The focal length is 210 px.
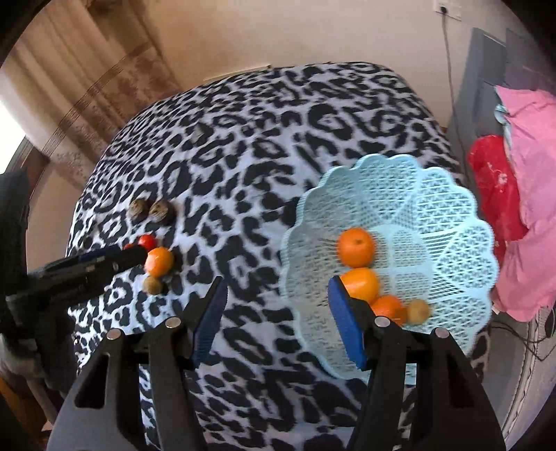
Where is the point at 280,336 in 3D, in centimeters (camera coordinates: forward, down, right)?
(20.0, 11.2, 0.6)

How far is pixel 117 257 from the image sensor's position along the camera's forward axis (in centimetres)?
13.5

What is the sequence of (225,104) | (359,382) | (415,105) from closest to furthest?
(359,382), (415,105), (225,104)

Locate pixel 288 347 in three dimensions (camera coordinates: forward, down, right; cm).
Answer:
(19.4, 12.2, 1.3)

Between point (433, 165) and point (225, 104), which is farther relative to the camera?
point (225, 104)

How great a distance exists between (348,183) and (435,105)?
129.8 centimetres

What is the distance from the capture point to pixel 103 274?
114mm

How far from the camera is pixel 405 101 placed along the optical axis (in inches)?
10.93

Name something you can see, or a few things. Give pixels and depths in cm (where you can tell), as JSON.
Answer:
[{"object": "red bag", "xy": [493, 184]}, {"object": "light blue mesh basket", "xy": [434, 215]}, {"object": "small brownish fruit", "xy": [418, 312], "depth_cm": 15.7}, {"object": "curtain", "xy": [86, 79]}]

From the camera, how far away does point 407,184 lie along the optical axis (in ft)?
0.647

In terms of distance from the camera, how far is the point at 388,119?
10.51 inches

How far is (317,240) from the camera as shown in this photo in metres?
0.205

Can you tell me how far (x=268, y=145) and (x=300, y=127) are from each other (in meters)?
0.055

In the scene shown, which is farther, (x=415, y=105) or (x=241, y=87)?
(x=241, y=87)

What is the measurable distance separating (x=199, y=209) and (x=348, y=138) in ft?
0.748

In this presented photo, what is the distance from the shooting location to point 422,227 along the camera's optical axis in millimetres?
200

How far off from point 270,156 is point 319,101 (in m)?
0.143

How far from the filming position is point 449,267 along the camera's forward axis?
17.2 cm
